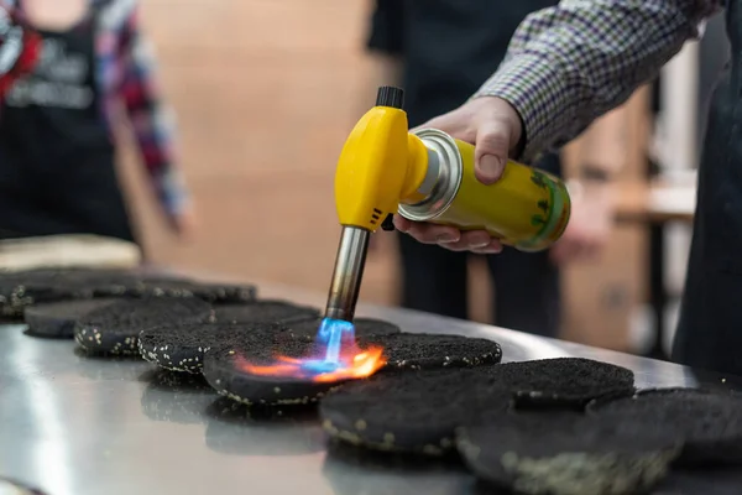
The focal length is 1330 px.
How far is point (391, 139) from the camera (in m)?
0.934
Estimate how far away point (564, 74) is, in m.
1.169
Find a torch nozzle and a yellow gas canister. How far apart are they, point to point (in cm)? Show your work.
Torch nozzle: at (348, 274), depth ≈ 93.8 cm
Yellow gas canister: at (491, 204), depth ≈ 105.6 cm
Gap in the image plane ≈ 12.4 cm
Depth gap = 105.6 − 93.8 = 11.8 cm
Total distance = √(gap in the image plane² + depth gap²) = √(12.4² + 11.8²) = 17.1 cm
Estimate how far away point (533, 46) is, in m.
1.178
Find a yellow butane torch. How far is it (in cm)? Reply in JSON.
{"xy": [429, 193], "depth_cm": 100.3}
